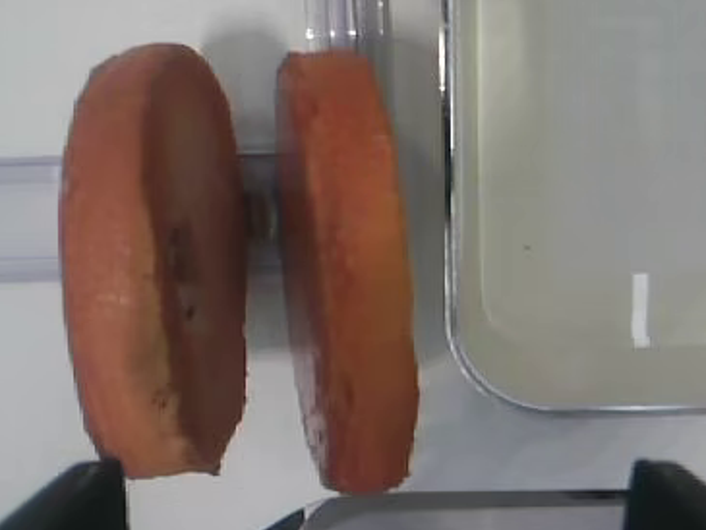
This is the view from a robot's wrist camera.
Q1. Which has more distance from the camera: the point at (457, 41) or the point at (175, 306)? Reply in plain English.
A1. Comparing the point at (175, 306) with the point at (457, 41), the object at greater depth is the point at (457, 41).

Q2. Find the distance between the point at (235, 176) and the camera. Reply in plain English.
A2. Along the camera's viewing axis, the point at (235, 176) is 23.9 centimeters out.

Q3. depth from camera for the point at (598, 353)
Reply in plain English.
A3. Relative to the camera, the point at (598, 353) sits at a depth of 26.5 centimeters.

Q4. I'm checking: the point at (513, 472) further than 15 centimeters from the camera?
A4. yes

